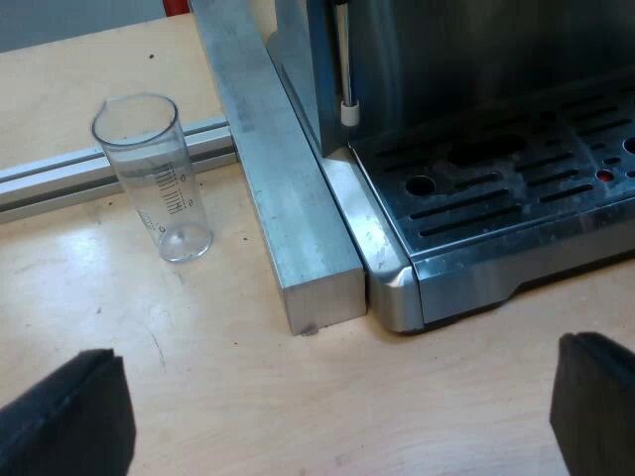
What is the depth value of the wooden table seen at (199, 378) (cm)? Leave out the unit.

37.8

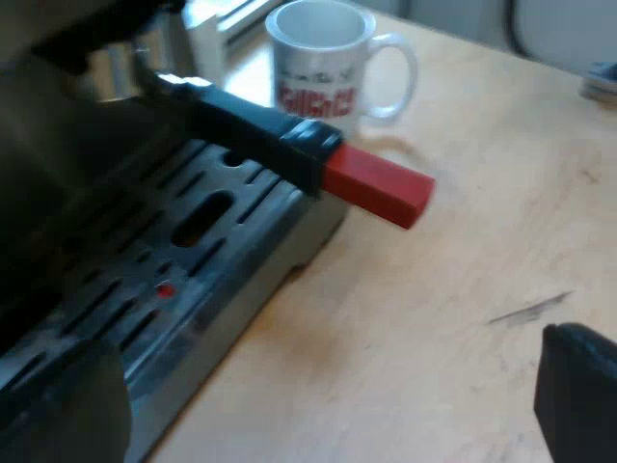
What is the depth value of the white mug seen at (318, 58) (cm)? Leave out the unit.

43.5

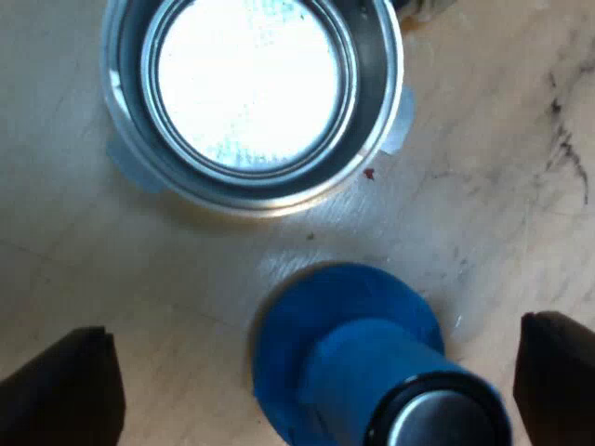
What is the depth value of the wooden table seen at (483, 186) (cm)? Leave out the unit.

16.2

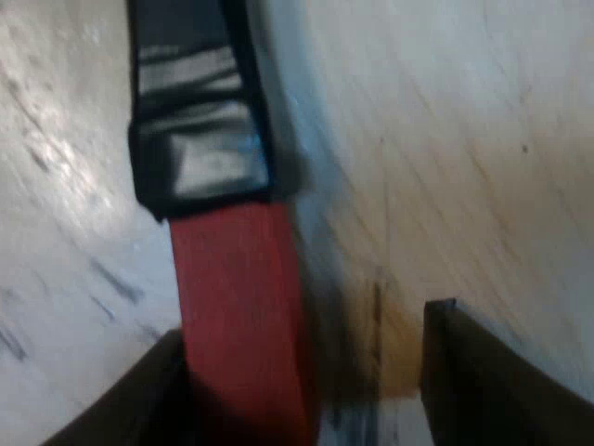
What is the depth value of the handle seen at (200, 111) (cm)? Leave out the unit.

8.8

